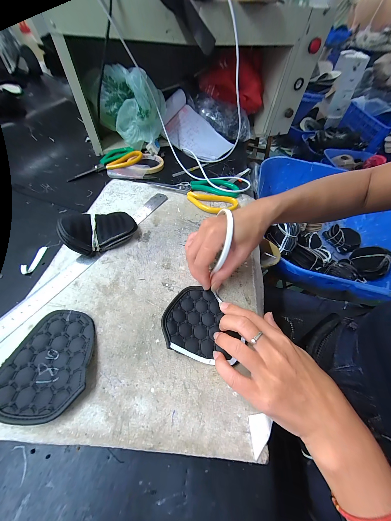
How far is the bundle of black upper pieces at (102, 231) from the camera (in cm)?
28.1
